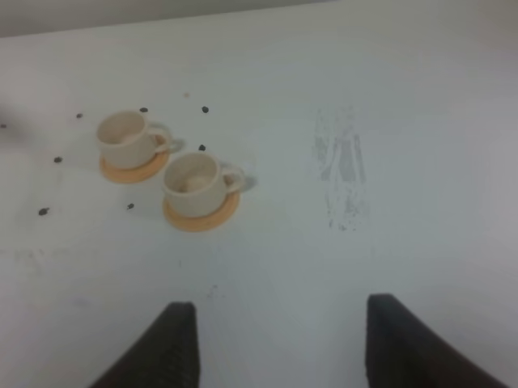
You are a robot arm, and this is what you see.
In order to be centred horizontally, the beige saucer seen at column 133, row 175 would have to be shifted to the right.
Measured along the camera's axes, the move that sends the beige saucer seen at column 133, row 175 to where the white teacup seen at column 184, row 183 is comes to 2.2 inches right, 0.4 inches down and 1.2 inches back.
